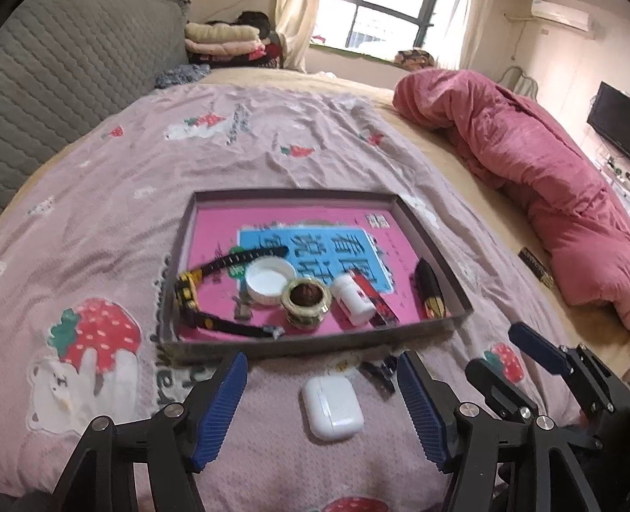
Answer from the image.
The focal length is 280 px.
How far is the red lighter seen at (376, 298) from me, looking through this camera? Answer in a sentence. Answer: The scene depth at the red lighter seen at (376, 298) is 27.6 centimetres.
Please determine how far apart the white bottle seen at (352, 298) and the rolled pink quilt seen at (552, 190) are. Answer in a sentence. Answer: In the real scene, the white bottle seen at (352, 298) and the rolled pink quilt seen at (552, 190) are separated by 54.8 centimetres, point to point.
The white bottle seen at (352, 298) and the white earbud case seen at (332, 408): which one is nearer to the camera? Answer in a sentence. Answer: From the camera's viewpoint, the closer of the white bottle seen at (352, 298) and the white earbud case seen at (332, 408) is the white earbud case.
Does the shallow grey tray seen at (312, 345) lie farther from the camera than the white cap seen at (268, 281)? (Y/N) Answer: N.
